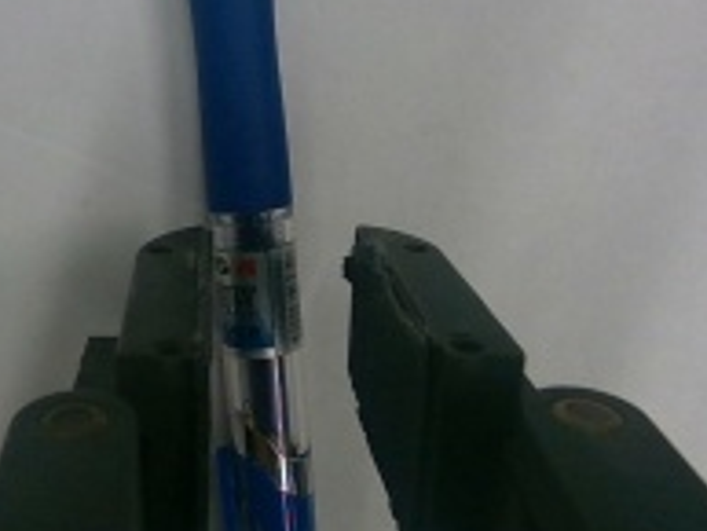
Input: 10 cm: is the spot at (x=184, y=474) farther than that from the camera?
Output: nope
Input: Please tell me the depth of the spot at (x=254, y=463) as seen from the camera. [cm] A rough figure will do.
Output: around 10 cm
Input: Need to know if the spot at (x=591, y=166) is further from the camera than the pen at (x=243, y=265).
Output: yep
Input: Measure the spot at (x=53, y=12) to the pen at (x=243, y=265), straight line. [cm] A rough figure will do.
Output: around 5 cm
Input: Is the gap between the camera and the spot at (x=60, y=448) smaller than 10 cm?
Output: yep
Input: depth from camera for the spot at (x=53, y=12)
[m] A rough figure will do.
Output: around 0.10 m
